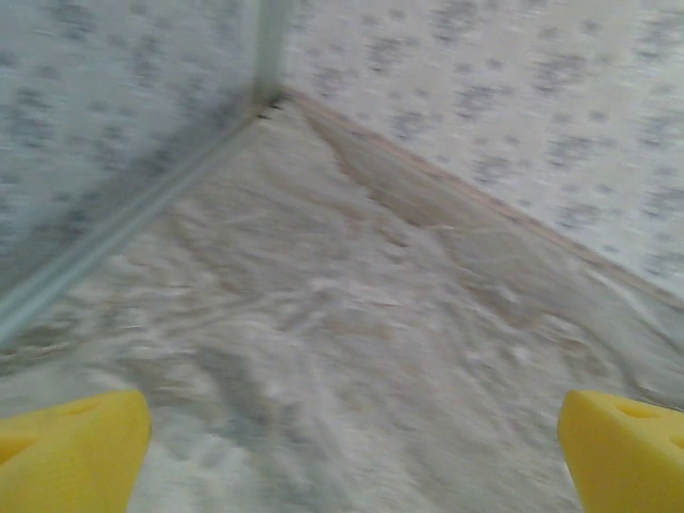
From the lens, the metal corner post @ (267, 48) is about 20.4 in away.
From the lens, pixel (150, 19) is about 14.0 in away.
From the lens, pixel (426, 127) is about 20.2 in away.
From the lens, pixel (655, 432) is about 2.7 in away.
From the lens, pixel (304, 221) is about 17.1 in away.
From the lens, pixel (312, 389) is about 13.2 in away.
